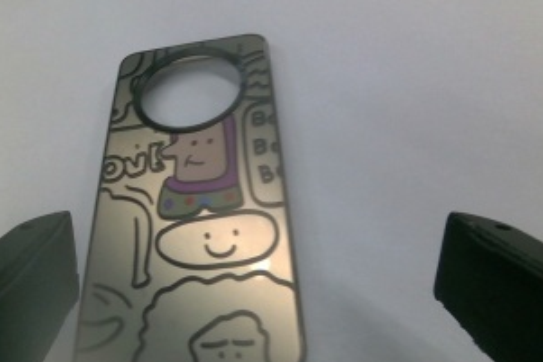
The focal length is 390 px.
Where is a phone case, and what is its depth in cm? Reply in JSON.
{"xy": [192, 321], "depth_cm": 13.5}
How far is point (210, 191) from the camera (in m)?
0.158
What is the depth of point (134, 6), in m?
0.248
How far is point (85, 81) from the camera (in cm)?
22.0
